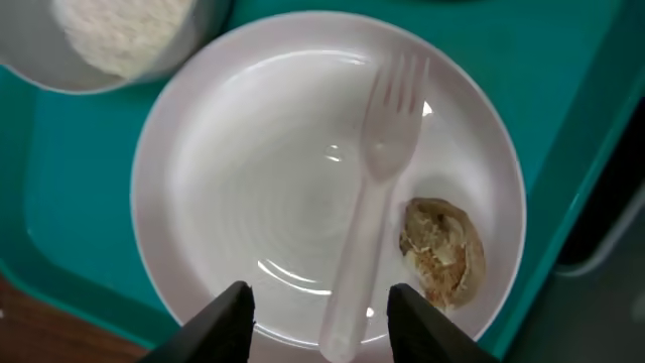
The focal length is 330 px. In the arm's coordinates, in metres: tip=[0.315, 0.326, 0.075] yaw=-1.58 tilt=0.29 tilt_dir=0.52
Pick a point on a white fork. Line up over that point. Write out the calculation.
White fork: pixel (395, 109)
Where the gripper would land: (342, 220)
Error right in the image ~ 0.024 m
Error up in the image ~ 0.056 m
Image right, in the arm's axes = (cos(yaw), sin(yaw)) = (cos(-1.58), sin(-1.58)) = (-0.009, -1.000)
Image up, in the arm's axes = (-sin(yaw), cos(yaw)) = (1.000, -0.009)
Move = error right * image right + error up * image up = 0.024 * (-0.009, -1.000) + 0.056 * (1.000, -0.009) = (0.056, -0.025) m
Goal = tip + move = (0.315, 0.326) + (0.056, -0.025) = (0.371, 0.301) m
Length of the move = sqrt(0.056**2 + (-0.025)**2) = 0.061 m
Lined up before moving (within 0.02 m)? 0.061 >= 0.02, so no
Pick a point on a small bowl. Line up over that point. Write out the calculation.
Small bowl: pixel (38, 55)
Where the gripper would land: (342, 220)
Error right in the image ~ -0.145 m
Error up in the image ~ 0.081 m
Image right, in the arm's axes = (cos(yaw), sin(yaw)) = (cos(-1.58), sin(-1.58)) = (-0.009, -1.000)
Image up, in the arm's axes = (-sin(yaw), cos(yaw)) = (1.000, -0.009)
Move = error right * image right + error up * image up = -0.145 * (-0.009, -1.000) + 0.081 * (1.000, -0.009) = (0.082, 0.144) m
Goal = tip + move = (0.315, 0.326) + (0.082, 0.144) = (0.397, 0.470) m
Length of the move = sqrt(0.082**2 + 0.144**2) = 0.166 m
Lined up before moving (within 0.02 m)? 0.166 >= 0.02, so no
